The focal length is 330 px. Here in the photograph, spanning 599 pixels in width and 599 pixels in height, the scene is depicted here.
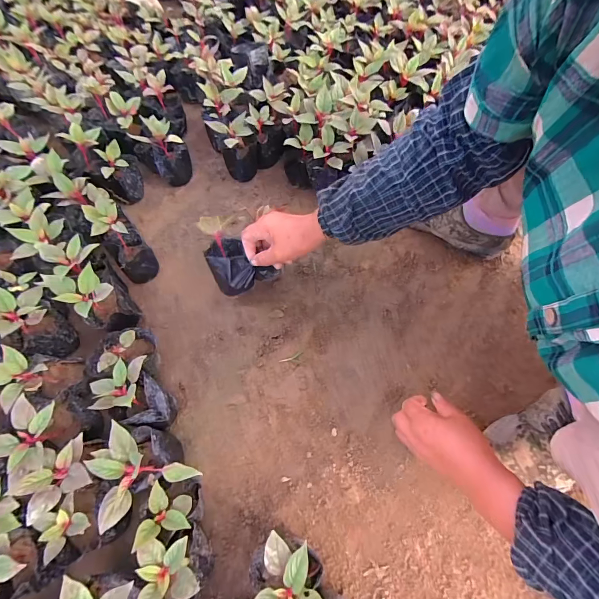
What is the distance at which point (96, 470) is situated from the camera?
14.05 inches

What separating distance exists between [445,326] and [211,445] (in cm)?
42.7

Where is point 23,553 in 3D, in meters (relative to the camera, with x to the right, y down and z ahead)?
(-0.328, 0.303, 0.385)

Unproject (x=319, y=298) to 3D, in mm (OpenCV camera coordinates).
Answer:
(36, -1, 590)

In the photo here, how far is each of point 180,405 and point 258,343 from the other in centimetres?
15.3

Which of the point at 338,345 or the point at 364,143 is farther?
the point at 364,143

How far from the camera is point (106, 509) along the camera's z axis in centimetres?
34.8

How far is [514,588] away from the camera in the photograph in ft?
1.359

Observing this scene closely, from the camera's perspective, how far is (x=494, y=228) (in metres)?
0.579

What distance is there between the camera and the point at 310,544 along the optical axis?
0.421 meters

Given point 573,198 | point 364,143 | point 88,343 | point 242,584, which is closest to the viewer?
point 573,198

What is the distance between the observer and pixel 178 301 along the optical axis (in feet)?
1.888

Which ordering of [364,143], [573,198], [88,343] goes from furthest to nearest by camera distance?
1. [364,143]
2. [88,343]
3. [573,198]

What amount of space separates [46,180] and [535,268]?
0.723 meters

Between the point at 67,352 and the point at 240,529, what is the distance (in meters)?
0.381

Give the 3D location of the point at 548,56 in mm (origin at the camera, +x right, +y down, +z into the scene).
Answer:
(156, -153, 210)

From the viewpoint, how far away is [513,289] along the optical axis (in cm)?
60.1

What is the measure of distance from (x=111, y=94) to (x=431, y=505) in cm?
91.4

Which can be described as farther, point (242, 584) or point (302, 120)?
point (302, 120)

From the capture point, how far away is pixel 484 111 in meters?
0.279

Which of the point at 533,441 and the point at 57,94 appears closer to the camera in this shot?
the point at 533,441

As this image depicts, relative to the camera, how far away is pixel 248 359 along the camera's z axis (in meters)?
0.530

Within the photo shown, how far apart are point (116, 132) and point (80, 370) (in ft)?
1.627
